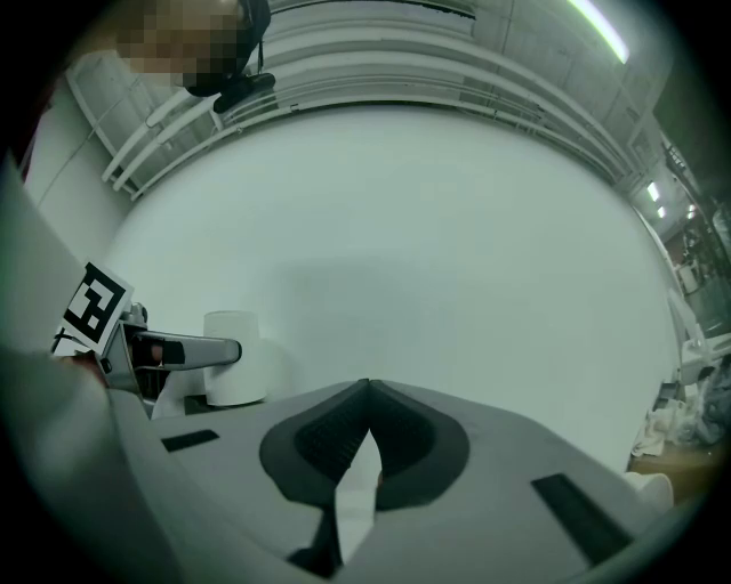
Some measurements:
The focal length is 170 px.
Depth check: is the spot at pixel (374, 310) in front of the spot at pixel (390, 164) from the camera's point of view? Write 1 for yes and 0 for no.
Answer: 1
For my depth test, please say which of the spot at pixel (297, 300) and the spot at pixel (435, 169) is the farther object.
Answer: The spot at pixel (435, 169) is more distant.
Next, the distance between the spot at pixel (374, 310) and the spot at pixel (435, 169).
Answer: Approximately 0.495 meters.
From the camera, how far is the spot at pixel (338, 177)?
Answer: 0.440 meters.
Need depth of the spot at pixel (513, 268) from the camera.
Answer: Roughly 0.296 meters.
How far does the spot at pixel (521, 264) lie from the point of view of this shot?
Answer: I'd estimate 0.300 meters.
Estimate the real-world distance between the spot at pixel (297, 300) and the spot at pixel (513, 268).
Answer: About 0.429 meters.
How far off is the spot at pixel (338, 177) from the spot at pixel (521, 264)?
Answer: Looks like 0.517 meters.
